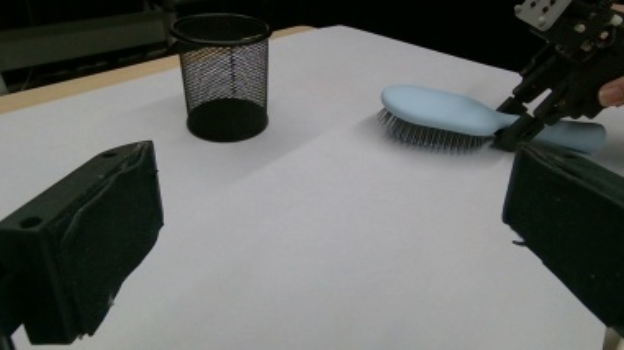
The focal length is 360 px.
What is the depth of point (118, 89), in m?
0.423
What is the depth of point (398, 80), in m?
0.496
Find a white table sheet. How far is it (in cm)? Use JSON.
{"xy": [334, 247], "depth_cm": 24.3}
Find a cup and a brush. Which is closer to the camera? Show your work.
Cup: at (221, 46), depth ≈ 28.5 cm
Brush: at (436, 118), depth ≈ 32.9 cm
Compare the depths: 28.5 < 32.9
Answer: cup
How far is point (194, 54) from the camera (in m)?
0.293
